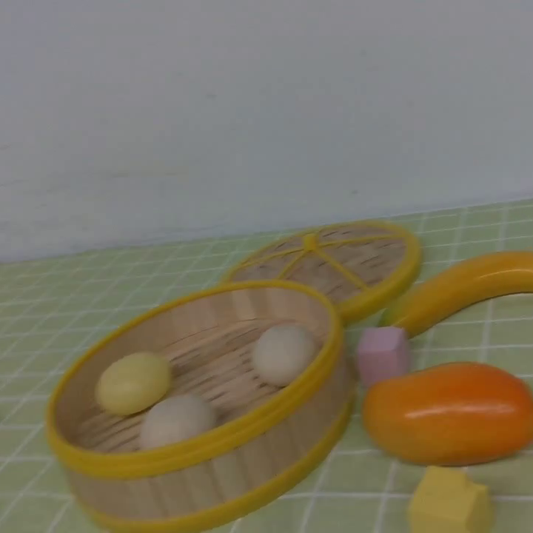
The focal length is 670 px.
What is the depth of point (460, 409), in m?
0.42
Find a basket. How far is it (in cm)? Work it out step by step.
Pixel: (186, 485)
Edge pixels: (66, 478), (343, 340)
Apparent size = √((343 − 66)² + (478 − 340)²) = 309 px
Actual size ≈ 20.9 cm
Distance = focal length × actual size / apparent size = 670 × 20.9 / 309 = 45.3 cm
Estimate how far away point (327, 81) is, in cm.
77.0
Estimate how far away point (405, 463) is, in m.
0.46
